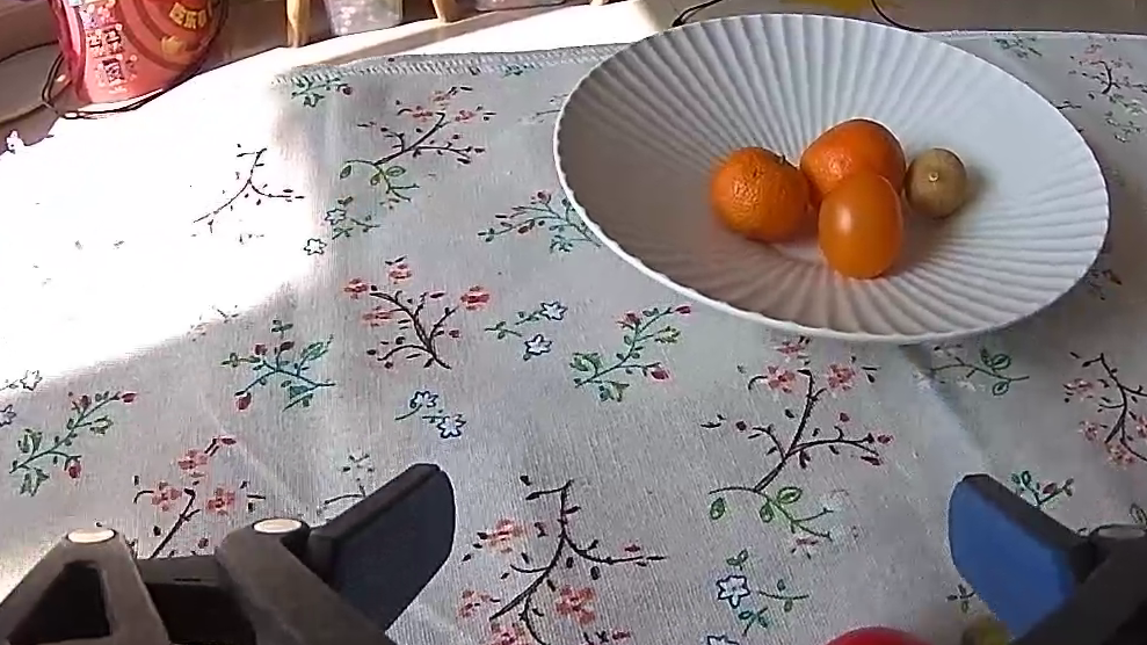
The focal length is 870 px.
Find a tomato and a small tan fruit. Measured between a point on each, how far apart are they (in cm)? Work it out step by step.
Tomato: pixel (859, 218), depth ≈ 29.1 cm
Small tan fruit: pixel (937, 176), depth ≈ 31.8 cm
Gap in the image plane ≈ 4.0 cm
Depth gap = 31.8 − 29.1 = 2.7 cm
Straight-line distance = √(gap in the image plane² + depth gap²) = √(4.0² + 2.7²) = 4.8 cm
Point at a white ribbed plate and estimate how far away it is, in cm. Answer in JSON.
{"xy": [641, 135], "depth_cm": 33.6}
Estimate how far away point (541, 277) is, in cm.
31.0
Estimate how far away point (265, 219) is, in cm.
31.9
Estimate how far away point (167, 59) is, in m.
1.011
